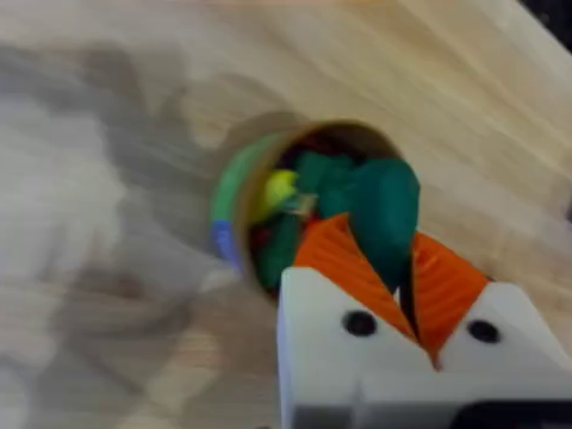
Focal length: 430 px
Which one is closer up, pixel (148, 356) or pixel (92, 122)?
pixel (92, 122)

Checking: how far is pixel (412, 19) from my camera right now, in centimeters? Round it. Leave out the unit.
42

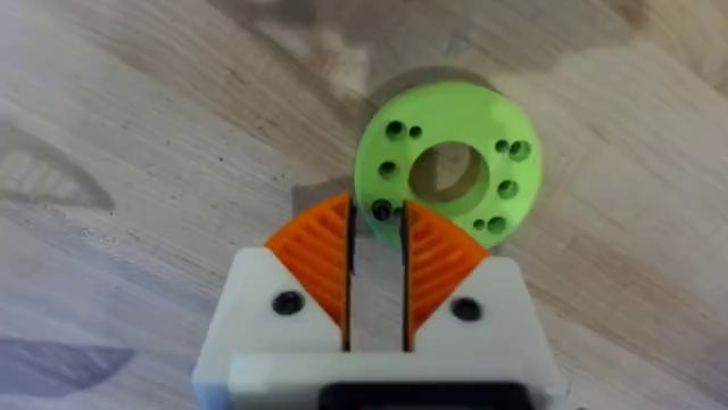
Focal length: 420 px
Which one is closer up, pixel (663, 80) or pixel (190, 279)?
pixel (663, 80)

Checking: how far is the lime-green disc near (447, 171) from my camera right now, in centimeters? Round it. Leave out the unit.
21

